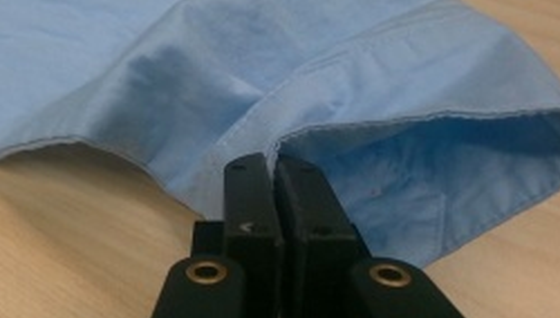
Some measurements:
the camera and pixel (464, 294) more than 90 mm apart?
Yes
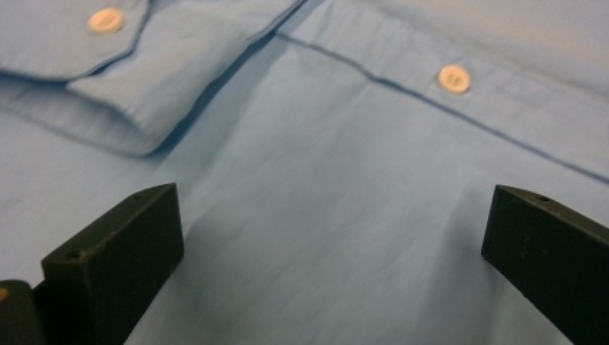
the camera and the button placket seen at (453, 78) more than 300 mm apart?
No
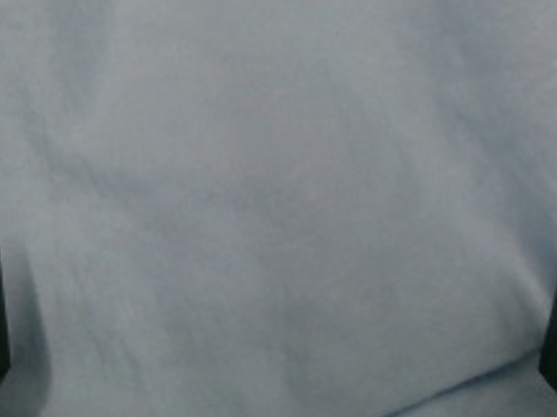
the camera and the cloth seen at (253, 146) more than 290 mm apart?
No
